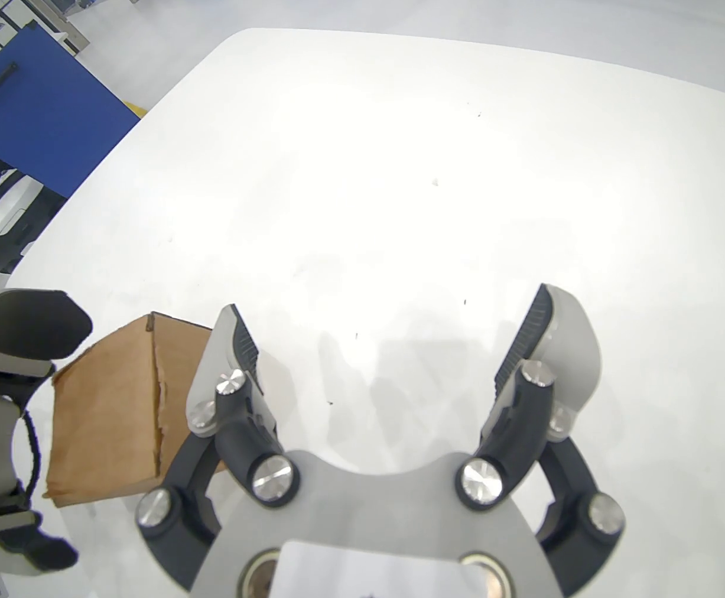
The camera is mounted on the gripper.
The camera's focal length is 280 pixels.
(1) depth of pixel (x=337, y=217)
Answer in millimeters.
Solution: It's 248 mm away.
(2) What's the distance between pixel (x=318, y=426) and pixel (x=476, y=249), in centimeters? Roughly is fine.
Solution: Just about 16 cm.
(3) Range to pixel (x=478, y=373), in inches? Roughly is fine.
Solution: 7 in.
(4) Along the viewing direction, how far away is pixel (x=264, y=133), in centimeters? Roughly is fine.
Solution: Pixel (x=264, y=133) sits about 33 cm away.
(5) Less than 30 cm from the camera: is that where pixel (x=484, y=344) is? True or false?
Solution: True.
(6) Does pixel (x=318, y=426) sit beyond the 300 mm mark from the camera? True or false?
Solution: False.
